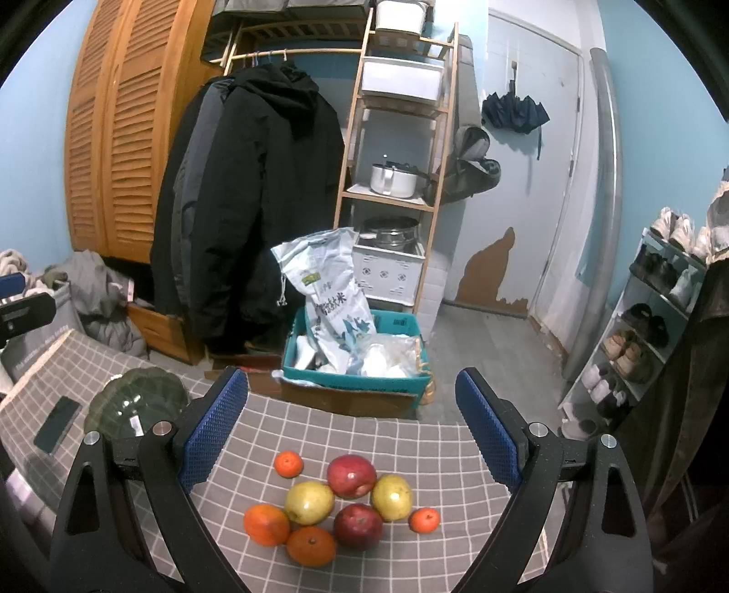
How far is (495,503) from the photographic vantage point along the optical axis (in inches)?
12.93

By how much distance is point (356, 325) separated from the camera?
0.755m

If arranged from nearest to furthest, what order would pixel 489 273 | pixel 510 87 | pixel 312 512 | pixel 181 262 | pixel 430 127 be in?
1. pixel 312 512
2. pixel 181 262
3. pixel 430 127
4. pixel 510 87
5. pixel 489 273

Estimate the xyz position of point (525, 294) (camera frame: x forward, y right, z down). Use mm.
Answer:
(1683, 1195, -3)

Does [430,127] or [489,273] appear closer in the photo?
[430,127]

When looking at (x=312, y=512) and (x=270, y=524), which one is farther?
(x=312, y=512)

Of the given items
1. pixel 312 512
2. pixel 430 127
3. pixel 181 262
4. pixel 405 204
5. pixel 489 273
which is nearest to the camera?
pixel 312 512

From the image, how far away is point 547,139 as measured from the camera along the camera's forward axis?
3.943 ft

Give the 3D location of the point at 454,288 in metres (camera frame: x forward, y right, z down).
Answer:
(1.739, 0.659, -0.044)

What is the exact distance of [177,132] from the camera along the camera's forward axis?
23.60 inches

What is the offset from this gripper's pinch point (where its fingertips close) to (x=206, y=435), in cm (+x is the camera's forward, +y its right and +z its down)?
(-5.6, -4.8, 0.8)

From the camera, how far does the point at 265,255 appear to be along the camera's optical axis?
0.715 meters

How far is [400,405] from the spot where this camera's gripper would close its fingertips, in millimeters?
614

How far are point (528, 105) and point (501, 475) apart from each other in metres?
1.649

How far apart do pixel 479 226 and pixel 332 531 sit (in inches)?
64.88

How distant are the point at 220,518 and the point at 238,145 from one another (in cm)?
75.9

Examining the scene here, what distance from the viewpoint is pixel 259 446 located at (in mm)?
412

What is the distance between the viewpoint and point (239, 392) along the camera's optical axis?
101 millimetres

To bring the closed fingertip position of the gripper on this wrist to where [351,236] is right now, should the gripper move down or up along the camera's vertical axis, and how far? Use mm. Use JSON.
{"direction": "up", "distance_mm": 192}

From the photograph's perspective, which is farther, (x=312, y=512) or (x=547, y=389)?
(x=547, y=389)

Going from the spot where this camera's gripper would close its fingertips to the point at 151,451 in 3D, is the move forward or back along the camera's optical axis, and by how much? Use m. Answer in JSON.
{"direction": "back", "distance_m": 0.074}

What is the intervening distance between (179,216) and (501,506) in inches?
37.15

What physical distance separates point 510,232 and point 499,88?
2.936 ft

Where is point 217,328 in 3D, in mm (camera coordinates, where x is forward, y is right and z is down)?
(720, -380, 92)

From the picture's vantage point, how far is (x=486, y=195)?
1.442 m

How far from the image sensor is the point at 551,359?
133.0 cm

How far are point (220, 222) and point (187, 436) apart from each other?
638 millimetres
